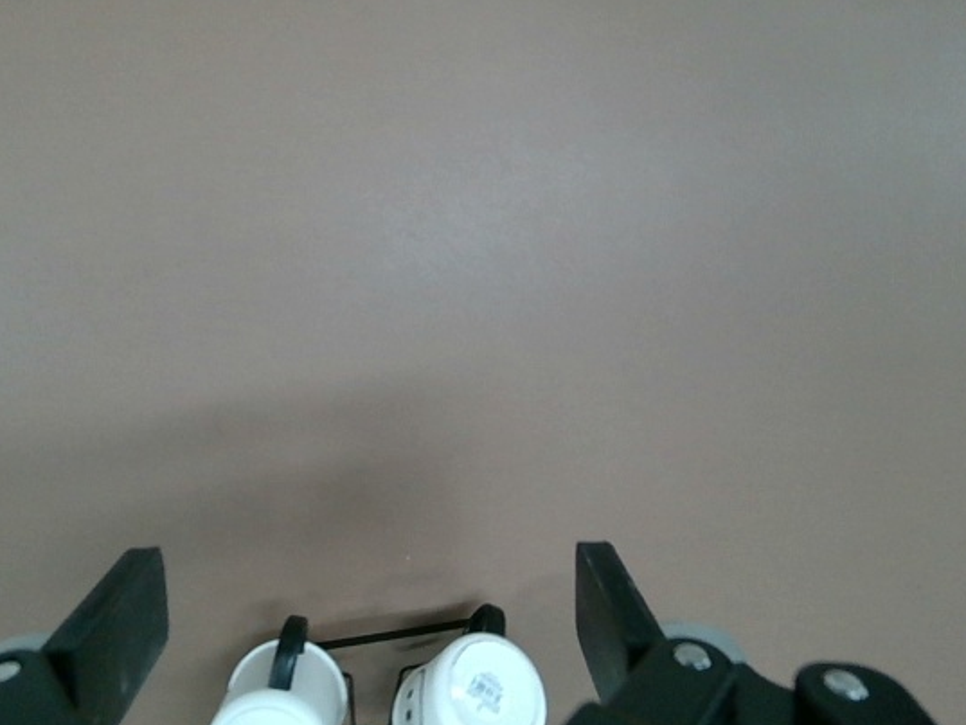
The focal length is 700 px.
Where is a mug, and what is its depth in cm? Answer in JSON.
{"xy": [288, 686], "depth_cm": 48.3}
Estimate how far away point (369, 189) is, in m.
0.614
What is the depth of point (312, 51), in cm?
61.0
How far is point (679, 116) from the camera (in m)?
0.619
